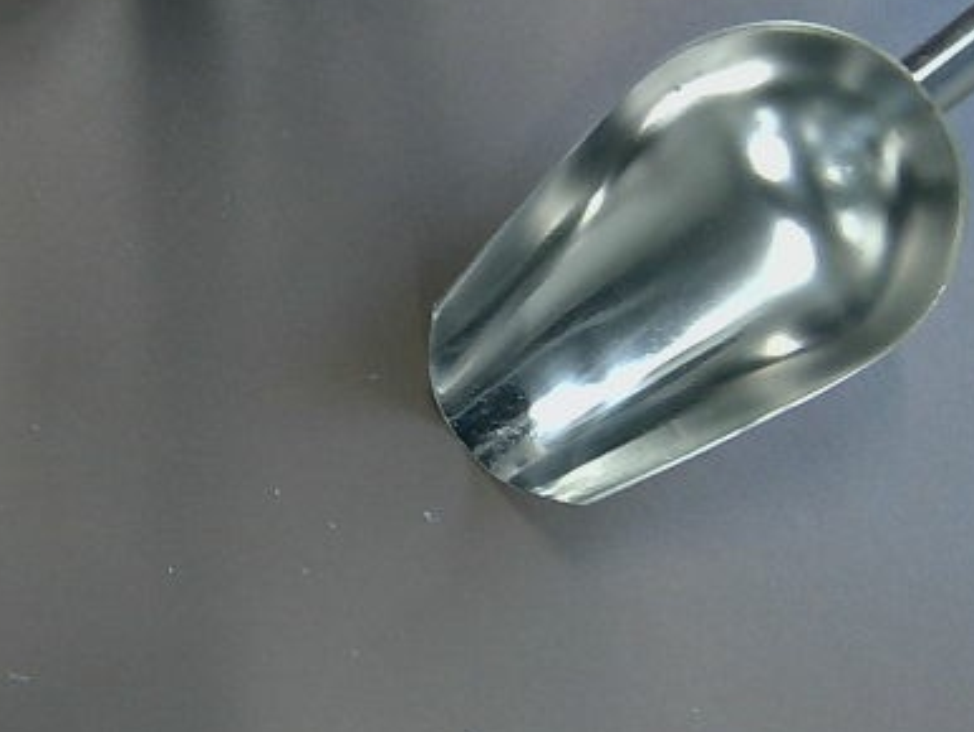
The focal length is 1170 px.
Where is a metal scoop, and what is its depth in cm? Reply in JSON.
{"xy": [740, 241], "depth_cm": 32.0}
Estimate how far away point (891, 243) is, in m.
0.314
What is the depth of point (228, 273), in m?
0.345
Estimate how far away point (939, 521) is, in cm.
33.8
